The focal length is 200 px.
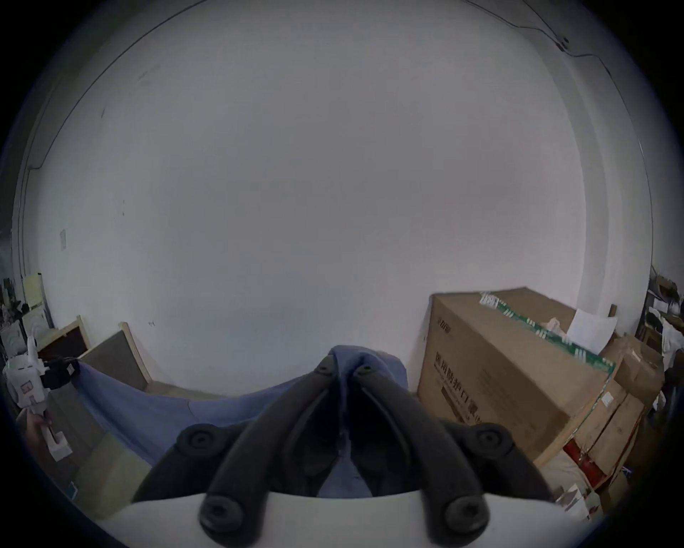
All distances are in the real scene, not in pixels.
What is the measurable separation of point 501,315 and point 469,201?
0.409m

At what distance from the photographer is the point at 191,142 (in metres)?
0.521

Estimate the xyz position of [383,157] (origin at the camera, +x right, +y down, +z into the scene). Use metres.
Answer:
(0.134, -0.374, 0.574)

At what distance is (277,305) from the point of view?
67.4cm

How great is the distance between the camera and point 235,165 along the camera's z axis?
55.9 centimetres

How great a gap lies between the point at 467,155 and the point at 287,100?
0.673m

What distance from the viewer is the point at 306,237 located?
62.7 cm

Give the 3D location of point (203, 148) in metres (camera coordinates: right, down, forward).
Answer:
(-0.508, -0.460, 0.533)

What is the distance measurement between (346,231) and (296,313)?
1.064 feet

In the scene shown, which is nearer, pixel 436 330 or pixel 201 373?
pixel 436 330

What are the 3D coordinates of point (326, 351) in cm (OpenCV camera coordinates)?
(-5.9, 28.9, 72.2)

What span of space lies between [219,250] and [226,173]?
0.883 feet

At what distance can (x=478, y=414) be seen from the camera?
35.8cm

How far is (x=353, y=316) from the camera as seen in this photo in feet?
2.277

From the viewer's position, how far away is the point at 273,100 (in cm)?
50.9

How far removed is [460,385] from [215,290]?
0.877 metres

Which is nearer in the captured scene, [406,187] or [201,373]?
[406,187]

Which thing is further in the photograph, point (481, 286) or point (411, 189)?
point (481, 286)

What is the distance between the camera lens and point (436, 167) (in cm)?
58.1

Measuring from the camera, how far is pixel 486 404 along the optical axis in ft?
1.107

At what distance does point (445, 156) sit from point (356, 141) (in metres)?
0.313

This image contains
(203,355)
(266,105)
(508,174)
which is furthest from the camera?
(203,355)

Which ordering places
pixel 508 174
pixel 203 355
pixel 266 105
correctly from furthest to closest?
pixel 203 355, pixel 508 174, pixel 266 105
